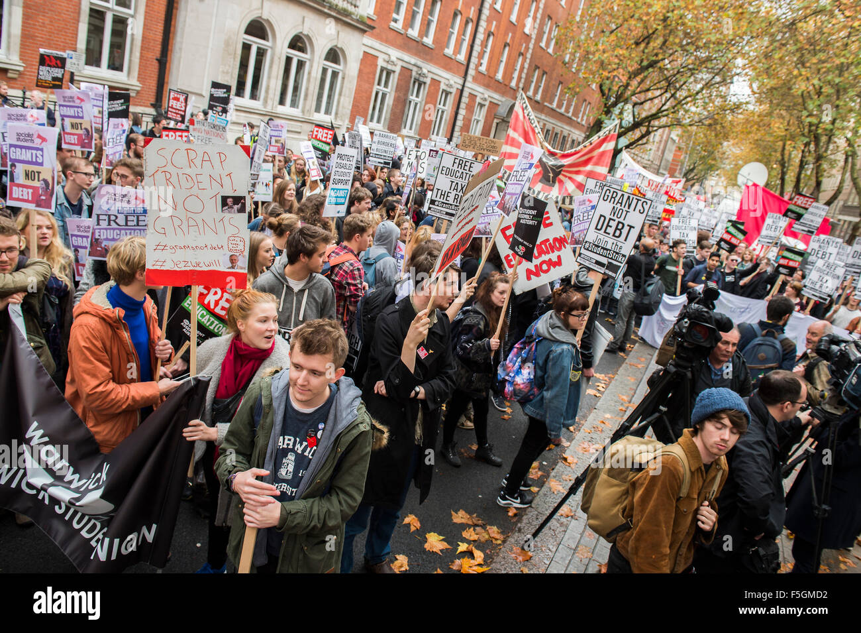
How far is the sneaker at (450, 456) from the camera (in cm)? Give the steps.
Opposite edges: (445, 443), (455, 467)
Actual size parallel to the image plane ≈ 25.3 cm
Size in pixels = √((455 − 445)² + (467 − 443)²) = 26 px
Focal length ≈ 530 px
Distance from the camera = focal length × actual size ÷ size in pixels = 530 × 25.3 ÷ 26 = 515.7 cm
